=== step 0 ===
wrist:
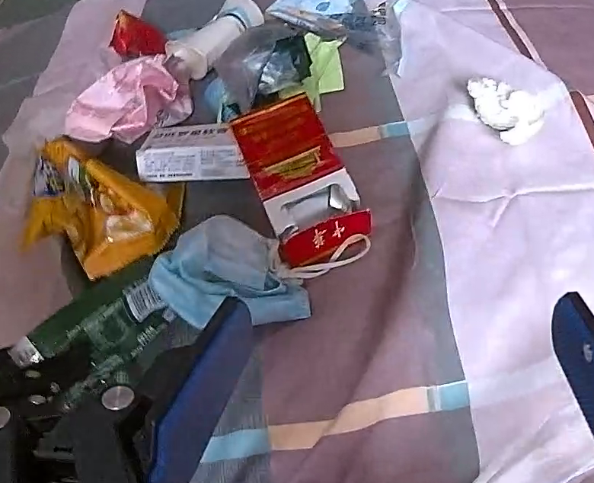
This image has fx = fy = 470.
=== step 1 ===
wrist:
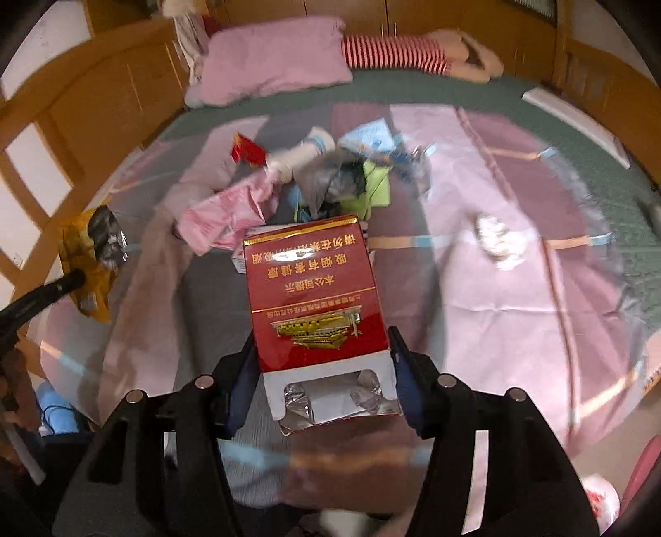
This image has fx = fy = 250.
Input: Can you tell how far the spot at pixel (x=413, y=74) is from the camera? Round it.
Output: 66 centimeters.
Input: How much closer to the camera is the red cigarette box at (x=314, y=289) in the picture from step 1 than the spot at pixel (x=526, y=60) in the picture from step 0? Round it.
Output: 24 centimeters.
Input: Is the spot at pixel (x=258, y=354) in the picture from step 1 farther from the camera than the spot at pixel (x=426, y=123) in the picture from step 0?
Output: Nope.
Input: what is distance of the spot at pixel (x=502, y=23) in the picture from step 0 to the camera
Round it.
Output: 40 centimeters.
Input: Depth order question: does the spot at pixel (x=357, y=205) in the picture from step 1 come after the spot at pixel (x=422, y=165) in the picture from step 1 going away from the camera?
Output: Nope.
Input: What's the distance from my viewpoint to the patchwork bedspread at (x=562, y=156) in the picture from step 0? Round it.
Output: 30 centimeters.
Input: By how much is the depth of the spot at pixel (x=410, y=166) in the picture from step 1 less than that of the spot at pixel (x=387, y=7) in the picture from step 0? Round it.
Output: 8 centimeters.
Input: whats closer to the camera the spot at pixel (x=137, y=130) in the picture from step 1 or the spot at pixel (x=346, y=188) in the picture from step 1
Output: The spot at pixel (x=346, y=188) in the picture from step 1.
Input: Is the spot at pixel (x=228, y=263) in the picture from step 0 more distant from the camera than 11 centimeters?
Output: Yep.
